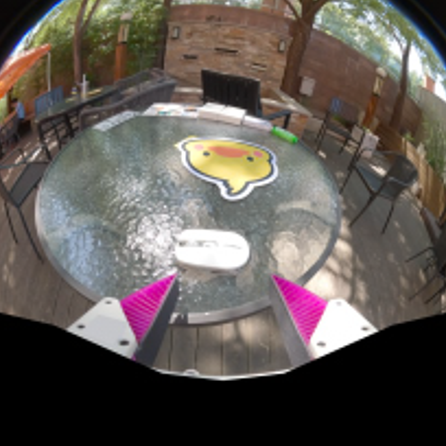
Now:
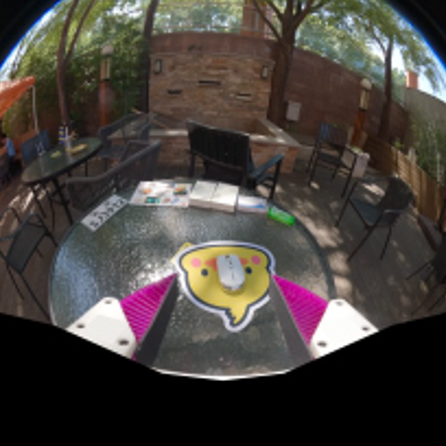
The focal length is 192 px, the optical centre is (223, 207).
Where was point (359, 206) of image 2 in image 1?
[364, 173]
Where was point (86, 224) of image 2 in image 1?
[96, 127]
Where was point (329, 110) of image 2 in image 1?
[342, 91]
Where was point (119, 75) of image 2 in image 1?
[136, 39]
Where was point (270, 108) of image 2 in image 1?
[284, 80]
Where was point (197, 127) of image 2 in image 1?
[211, 73]
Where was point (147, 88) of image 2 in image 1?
[163, 52]
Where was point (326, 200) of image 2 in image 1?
[332, 168]
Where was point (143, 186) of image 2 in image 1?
[156, 106]
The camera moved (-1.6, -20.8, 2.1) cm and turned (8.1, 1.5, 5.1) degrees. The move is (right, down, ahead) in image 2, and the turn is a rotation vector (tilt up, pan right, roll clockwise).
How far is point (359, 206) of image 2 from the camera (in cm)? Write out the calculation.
In image 1: (364, 173)
Lens distortion: too large to triangulate
Depth ≈ 138.0 cm
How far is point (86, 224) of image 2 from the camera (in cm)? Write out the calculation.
In image 1: (96, 127)
Lens distortion: too large to triangulate
Depth ≈ 49.1 cm
